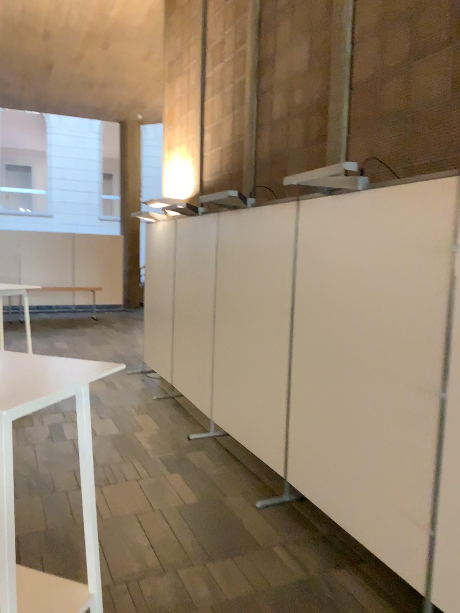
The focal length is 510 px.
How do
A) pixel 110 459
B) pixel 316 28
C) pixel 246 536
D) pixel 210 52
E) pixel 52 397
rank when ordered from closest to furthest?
pixel 52 397 < pixel 246 536 < pixel 316 28 < pixel 110 459 < pixel 210 52

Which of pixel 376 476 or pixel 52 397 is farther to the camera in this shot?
pixel 376 476

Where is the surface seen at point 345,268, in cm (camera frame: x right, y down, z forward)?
(62, -17, 271)

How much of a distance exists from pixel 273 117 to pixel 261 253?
1.12 metres

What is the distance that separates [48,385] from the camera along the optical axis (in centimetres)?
156

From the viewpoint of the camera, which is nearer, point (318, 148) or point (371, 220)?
point (371, 220)

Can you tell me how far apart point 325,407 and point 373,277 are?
2.72 ft

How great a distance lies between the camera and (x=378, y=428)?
246 centimetres

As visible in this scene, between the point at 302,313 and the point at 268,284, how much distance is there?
465 mm

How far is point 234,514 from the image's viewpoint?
3.09 m

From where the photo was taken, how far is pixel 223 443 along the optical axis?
169 inches

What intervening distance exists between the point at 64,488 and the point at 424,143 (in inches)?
118

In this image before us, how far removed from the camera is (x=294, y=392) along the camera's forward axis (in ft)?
10.4

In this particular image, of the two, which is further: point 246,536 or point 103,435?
point 103,435

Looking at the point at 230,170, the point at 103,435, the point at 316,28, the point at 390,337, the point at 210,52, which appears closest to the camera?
the point at 390,337

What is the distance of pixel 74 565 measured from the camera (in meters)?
2.52

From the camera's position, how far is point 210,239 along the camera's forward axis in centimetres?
436

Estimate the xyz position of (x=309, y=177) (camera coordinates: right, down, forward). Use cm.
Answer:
(38, -59, 244)

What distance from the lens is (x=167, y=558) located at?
2645 mm

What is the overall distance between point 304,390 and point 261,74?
8.37 feet

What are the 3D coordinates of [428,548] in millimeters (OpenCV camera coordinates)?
(850, 1058, 2160)

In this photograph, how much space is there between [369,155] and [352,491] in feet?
6.04

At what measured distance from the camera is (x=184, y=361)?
493 cm
